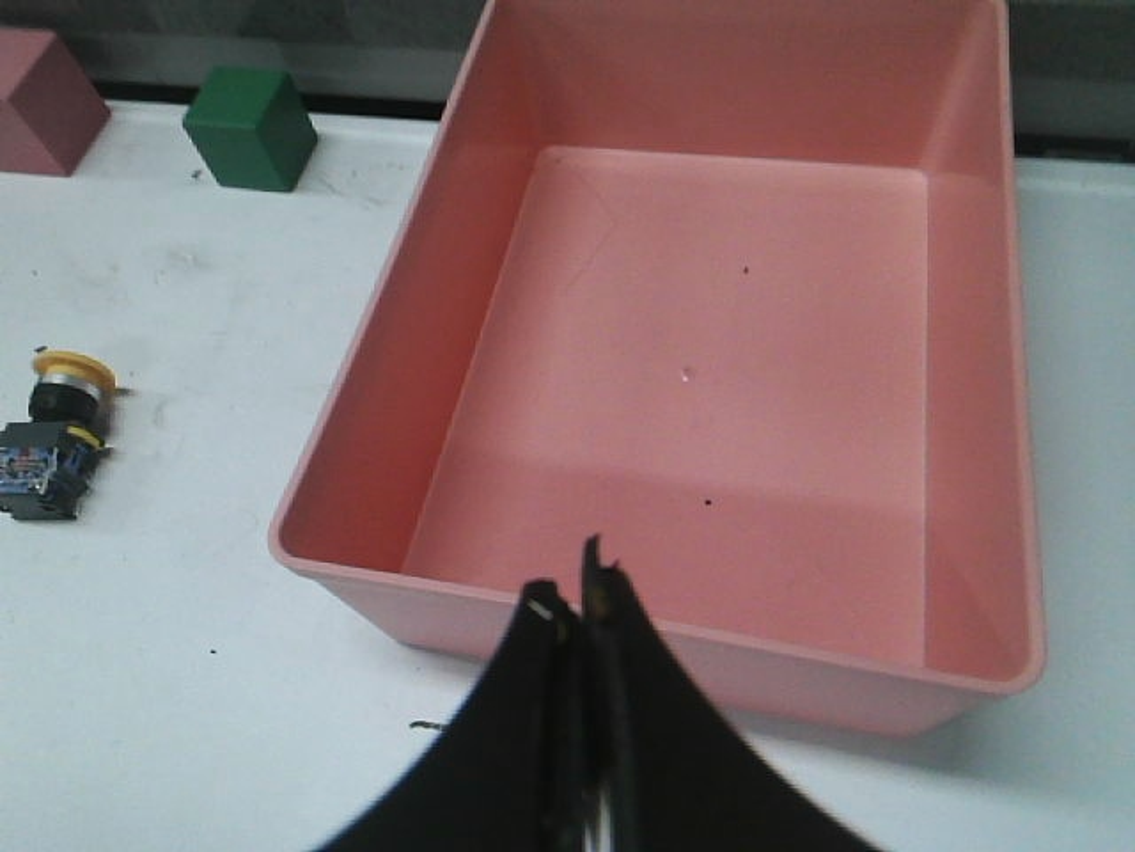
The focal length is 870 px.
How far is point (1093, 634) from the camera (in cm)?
35.1
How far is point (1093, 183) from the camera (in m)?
0.467
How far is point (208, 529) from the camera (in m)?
0.418
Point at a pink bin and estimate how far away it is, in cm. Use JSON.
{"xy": [696, 311], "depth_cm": 44.9}
